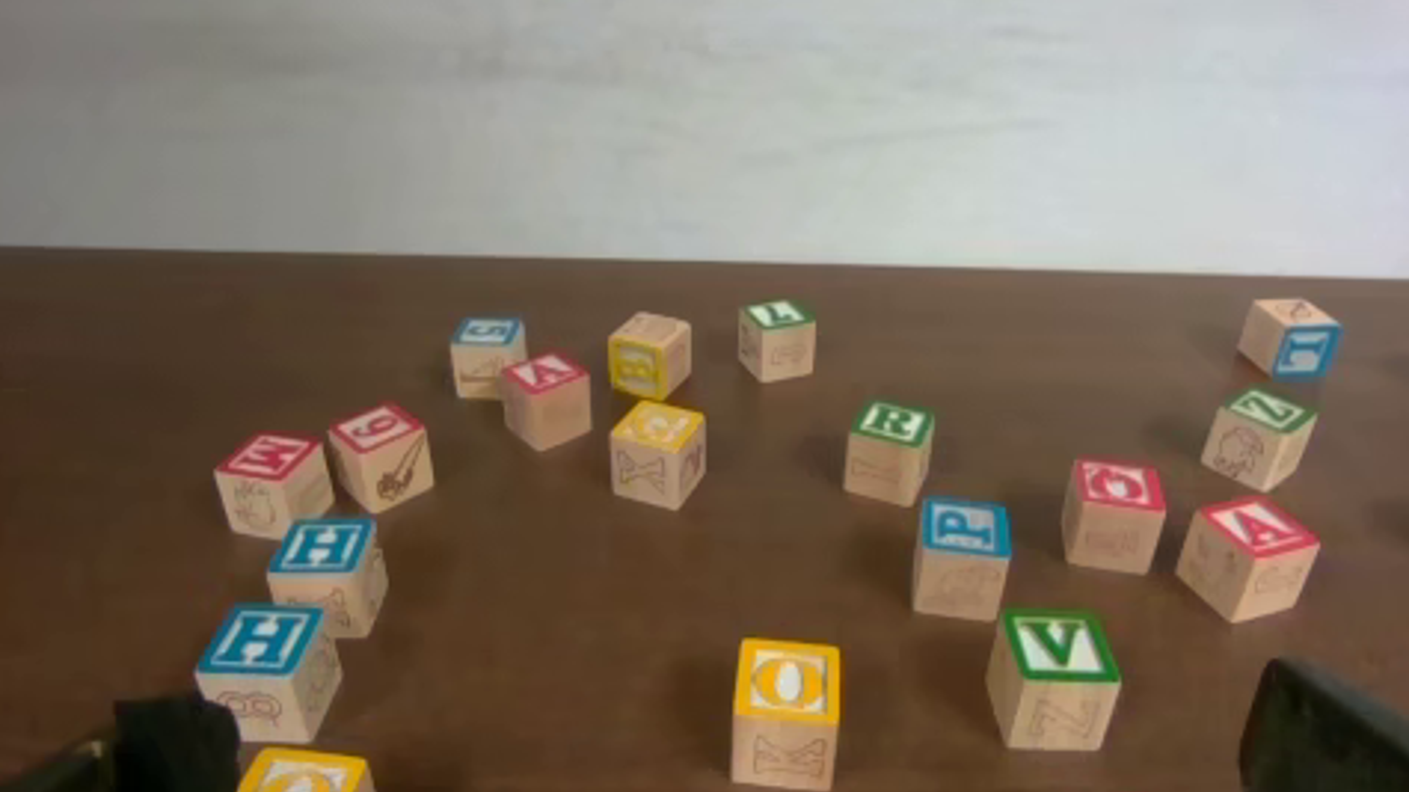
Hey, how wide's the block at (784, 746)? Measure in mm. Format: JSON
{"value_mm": 29}
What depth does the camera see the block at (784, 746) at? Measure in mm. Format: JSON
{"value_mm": 280}
